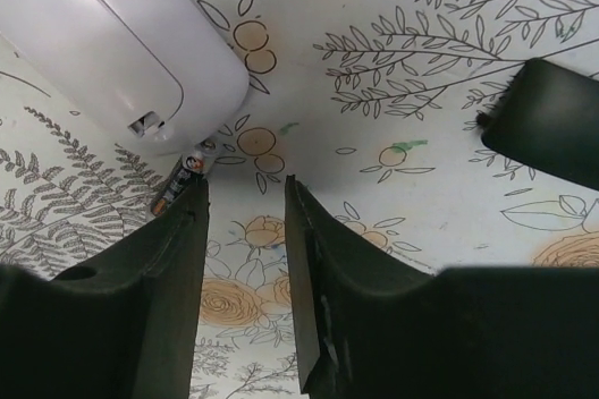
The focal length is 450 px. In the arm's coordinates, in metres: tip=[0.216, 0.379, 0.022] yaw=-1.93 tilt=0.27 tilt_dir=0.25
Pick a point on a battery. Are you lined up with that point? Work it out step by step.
Battery: at (194, 163)
Spot straight below the gripper: (250, 180)
Gap right in the image ≈ -0.018 m
Gap up in the image ≈ 0.010 m
Image right, in the arm's axes = (cos(yaw), sin(yaw)) = (cos(-1.93), sin(-1.93)) = (-0.352, -0.936)
Image up, in the arm's axes = (-sin(yaw), cos(yaw)) = (0.936, -0.352)
Move = gap right × image right + gap up × image up = -0.018 × (-0.352, -0.936) + 0.010 × (0.936, -0.352) = (0.016, 0.013) m
New position = tip + move = (0.216, 0.379) + (0.016, 0.013) = (0.232, 0.392) m
Distance to move = √(0.016² + 0.013²) = 0.021 m
Lined up (within 0.02 m)? 0.021 ≥ 0.02, so no
